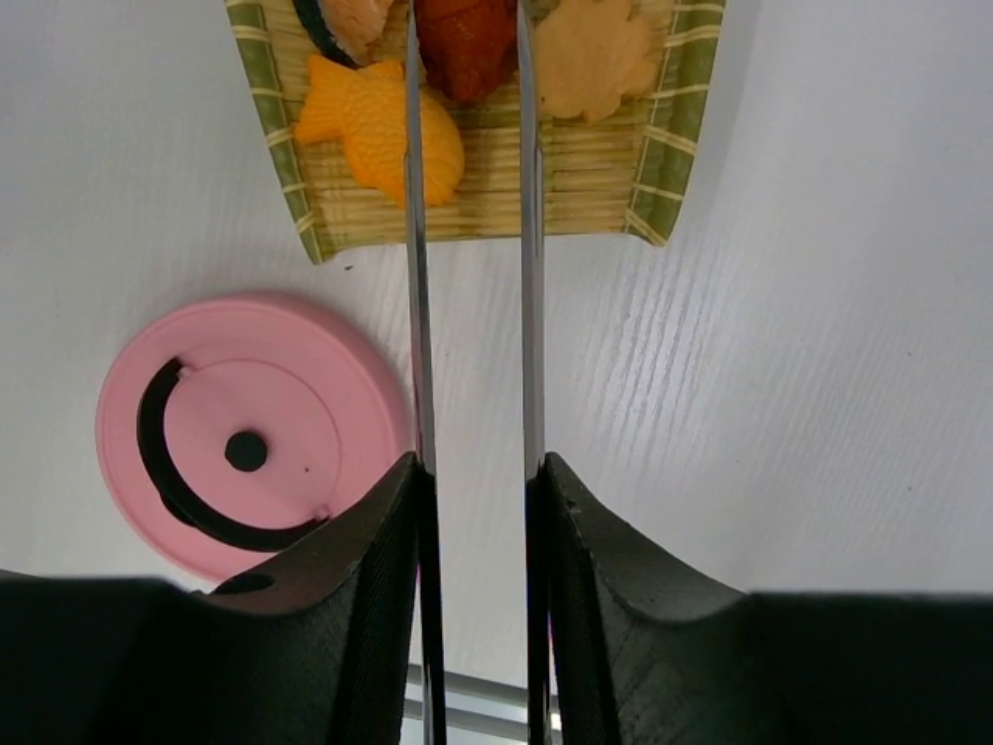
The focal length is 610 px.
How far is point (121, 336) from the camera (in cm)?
24.9
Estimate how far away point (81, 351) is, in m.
0.251
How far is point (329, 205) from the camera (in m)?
0.209
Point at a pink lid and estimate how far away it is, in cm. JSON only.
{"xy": [284, 419], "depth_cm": 23.9}
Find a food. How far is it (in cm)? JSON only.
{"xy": [591, 50], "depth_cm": 19.0}
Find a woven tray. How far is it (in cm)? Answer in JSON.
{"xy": [615, 171], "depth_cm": 20.5}
